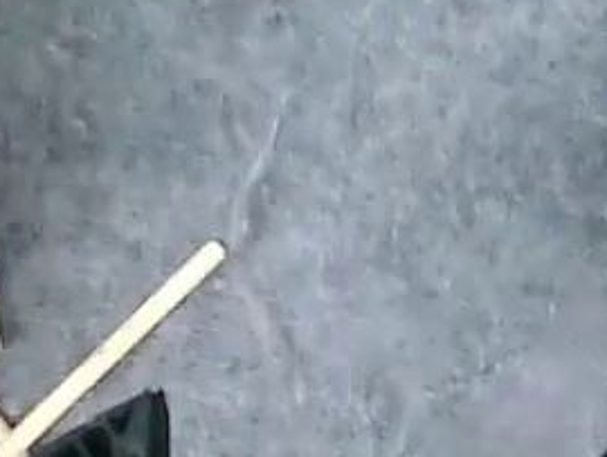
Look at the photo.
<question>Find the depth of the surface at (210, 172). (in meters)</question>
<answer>0.249 m</answer>
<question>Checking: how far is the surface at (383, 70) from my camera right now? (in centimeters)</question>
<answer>25.0 cm</answer>
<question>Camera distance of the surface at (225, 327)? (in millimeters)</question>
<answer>248 mm</answer>
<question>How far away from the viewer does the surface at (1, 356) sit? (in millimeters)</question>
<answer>248 mm</answer>
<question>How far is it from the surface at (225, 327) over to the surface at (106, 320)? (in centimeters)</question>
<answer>3.0 cm</answer>
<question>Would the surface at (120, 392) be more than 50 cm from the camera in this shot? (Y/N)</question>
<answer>N</answer>
